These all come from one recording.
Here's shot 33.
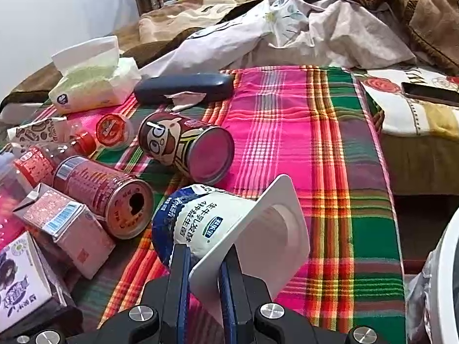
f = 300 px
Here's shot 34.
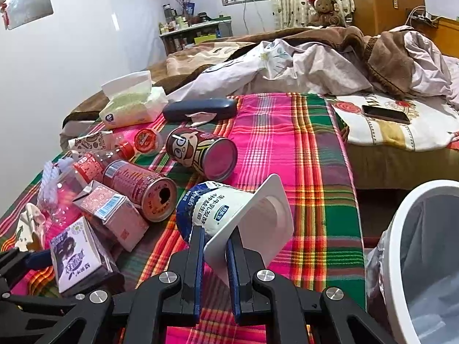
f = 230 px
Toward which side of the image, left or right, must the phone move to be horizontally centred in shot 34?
left
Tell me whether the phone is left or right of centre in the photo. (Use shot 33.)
right
